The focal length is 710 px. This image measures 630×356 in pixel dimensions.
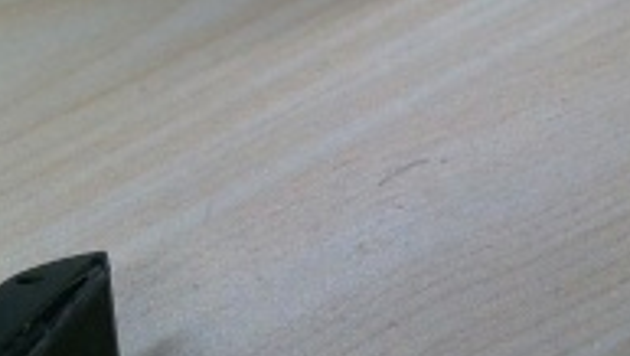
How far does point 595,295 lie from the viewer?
0.331ft

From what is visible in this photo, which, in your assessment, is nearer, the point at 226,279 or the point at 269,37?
the point at 226,279

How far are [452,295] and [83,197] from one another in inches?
2.40

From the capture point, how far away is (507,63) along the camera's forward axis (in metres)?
0.126

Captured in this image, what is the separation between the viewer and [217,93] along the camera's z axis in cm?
12.7

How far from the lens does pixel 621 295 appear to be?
0.101m

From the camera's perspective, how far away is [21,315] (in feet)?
0.242

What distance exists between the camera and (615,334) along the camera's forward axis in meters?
0.097

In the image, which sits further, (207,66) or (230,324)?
(207,66)

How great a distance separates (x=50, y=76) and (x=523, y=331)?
3.65 inches

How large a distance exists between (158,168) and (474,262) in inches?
2.11

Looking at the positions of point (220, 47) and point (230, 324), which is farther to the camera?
point (220, 47)

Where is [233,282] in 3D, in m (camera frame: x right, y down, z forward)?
(-0.012, 0.016, 0.107)

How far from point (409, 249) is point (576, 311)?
26mm

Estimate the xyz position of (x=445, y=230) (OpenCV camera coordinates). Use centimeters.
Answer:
(2.0, 0.8, 10.9)

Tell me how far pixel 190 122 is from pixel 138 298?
0.033m

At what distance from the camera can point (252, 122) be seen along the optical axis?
123 mm

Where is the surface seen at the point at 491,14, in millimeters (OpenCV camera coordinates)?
(33, -30, 133)

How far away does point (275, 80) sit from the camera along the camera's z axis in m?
0.128

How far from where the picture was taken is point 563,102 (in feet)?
0.396
